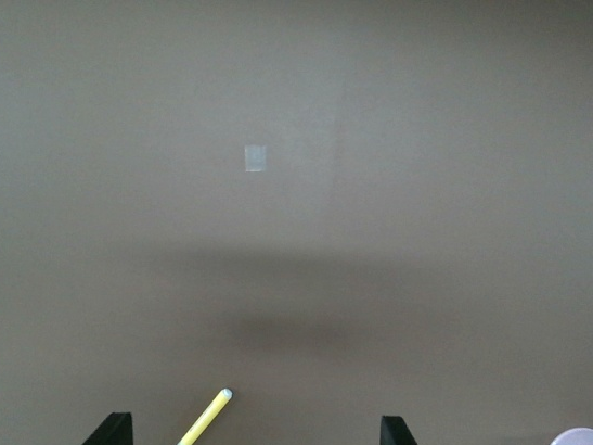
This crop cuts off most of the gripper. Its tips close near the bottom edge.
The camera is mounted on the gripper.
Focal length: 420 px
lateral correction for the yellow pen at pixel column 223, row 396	left
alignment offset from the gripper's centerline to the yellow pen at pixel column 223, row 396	68 mm to the left / 140 mm down
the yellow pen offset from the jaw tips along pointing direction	367 mm
